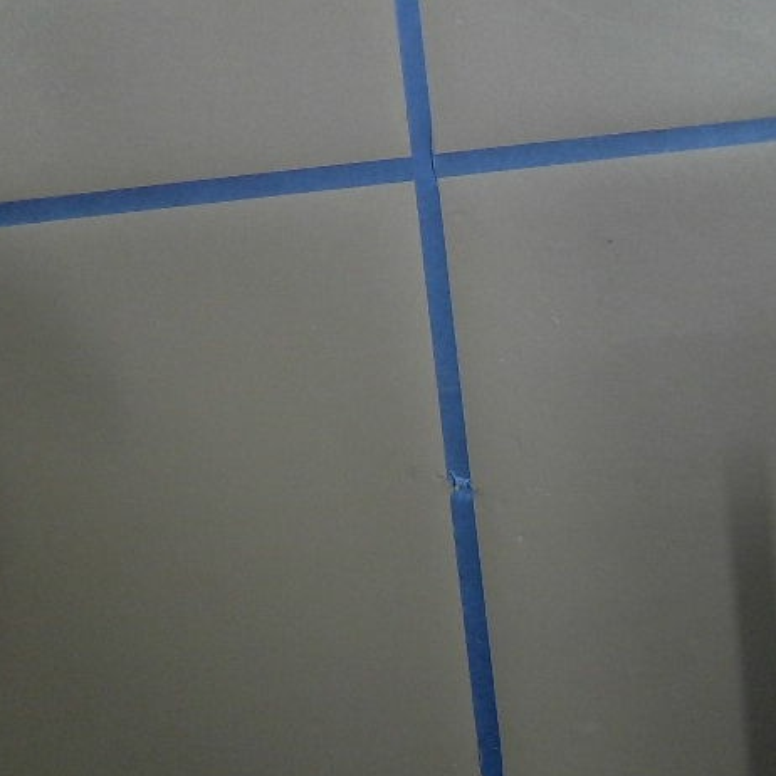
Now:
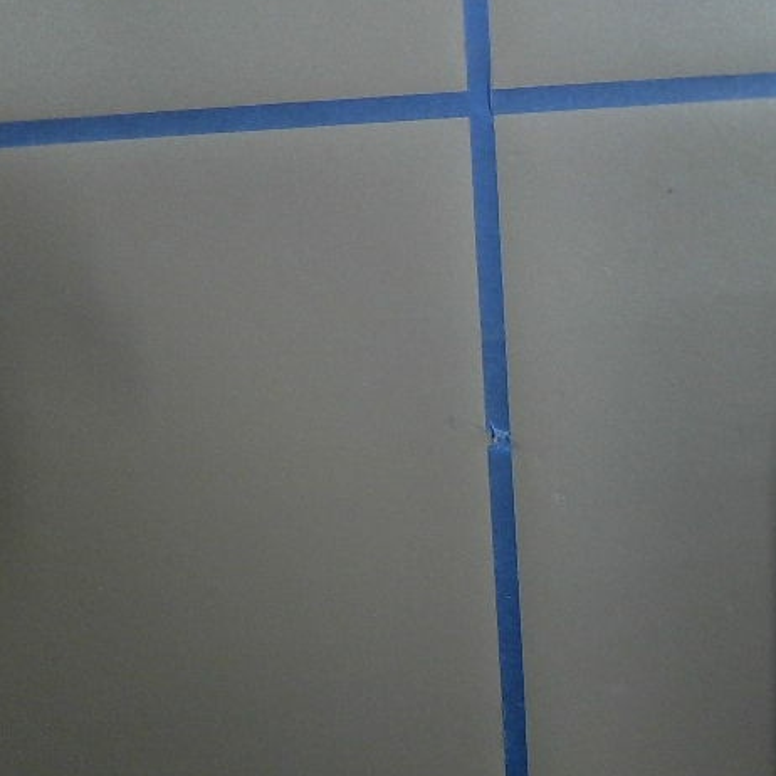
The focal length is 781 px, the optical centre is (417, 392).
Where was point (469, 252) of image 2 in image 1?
[421, 309]
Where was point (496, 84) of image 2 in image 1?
[438, 149]
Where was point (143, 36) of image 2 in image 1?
[99, 119]
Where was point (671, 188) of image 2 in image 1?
[610, 239]
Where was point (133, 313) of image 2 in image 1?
[99, 382]
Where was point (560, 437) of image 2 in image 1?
[519, 482]
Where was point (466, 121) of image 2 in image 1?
[411, 185]
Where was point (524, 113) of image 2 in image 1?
[467, 174]
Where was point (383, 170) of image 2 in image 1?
[335, 234]
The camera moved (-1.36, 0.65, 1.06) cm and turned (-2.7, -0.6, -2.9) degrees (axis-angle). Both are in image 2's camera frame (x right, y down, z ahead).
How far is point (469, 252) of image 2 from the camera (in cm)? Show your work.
In image 1: (421, 309)
Lens distortion: small
With the camera's turn undone = (421, 309) rotated by (2.7, 0.6, 2.9) degrees = (434, 272)
Disparity in x = 434 - 469 = -35 px
Pixels from centre = 434 - 417 = 17 px
Depth = (focal length * move right - pixels from centre * move ahead) / disparity = (781 * (-1.36) - 17 * 1.06) / (-35) = (-1062.16 - 18.02) / (-35) = -1080.18 / (-35) = 30.9 cm
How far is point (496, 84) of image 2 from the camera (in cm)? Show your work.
In image 1: (438, 149)
Lens distortion: small
With the camera's turn undone = (438, 149) rotated by (2.7, 0.6, 2.9) degrees = (460, 110)
Disparity in x = 460 - 496 = -36 px
Pixels from centre = 460 - 417 = 43 px
Depth = (focal length * move right - pixels from centre * move ahead) / disparity = (781 * (-1.36) - 43 * 1.06) / (-36) = (-1062.16 - 45.58) / (-36) = -1107.74 / (-36) = 30.8 cm
